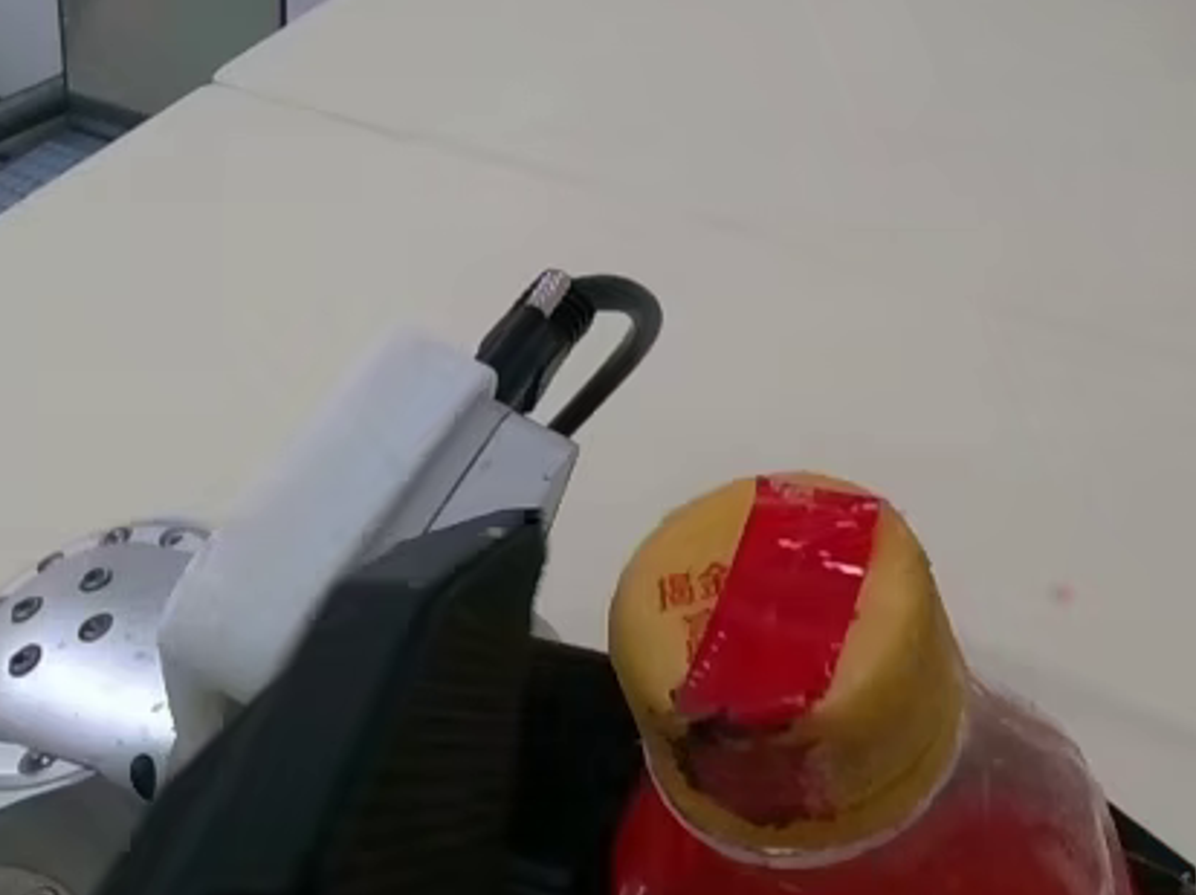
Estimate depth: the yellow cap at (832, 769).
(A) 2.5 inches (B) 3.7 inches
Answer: (B) 3.7 inches
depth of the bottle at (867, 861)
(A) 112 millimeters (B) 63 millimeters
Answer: (A) 112 millimeters
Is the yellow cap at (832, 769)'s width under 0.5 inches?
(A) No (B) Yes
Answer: (A) No
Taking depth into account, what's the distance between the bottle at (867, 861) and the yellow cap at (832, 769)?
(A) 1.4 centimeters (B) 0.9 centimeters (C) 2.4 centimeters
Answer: (C) 2.4 centimeters
